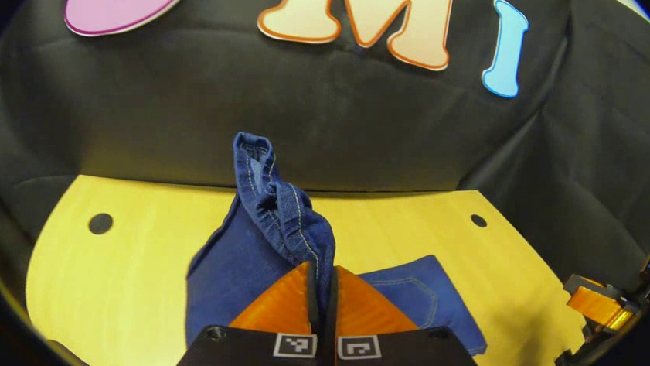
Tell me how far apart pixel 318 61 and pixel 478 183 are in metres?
0.614

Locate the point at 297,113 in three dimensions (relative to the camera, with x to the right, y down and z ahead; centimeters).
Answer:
(-4.7, -13.1, 39.5)

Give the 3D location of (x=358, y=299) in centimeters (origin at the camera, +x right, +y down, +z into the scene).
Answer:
(1.5, 6.2, 10.4)

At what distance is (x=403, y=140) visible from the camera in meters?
0.484

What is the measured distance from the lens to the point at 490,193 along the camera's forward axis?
2.200 ft

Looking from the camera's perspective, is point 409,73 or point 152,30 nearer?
point 152,30

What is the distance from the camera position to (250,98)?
0.356 metres

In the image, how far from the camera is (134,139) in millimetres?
371

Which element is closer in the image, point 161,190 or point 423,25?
point 423,25

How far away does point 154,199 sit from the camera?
0.464m

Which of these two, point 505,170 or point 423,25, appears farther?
point 505,170

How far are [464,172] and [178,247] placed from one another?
73.3cm

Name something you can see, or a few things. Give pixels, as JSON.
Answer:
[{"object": "cuffs", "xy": [267, 194]}]

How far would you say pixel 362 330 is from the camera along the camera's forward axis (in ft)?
0.260

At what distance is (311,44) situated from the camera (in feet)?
0.999

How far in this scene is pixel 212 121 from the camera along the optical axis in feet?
1.237

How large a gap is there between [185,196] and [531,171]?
0.945 m

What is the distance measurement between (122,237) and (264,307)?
1.585 feet
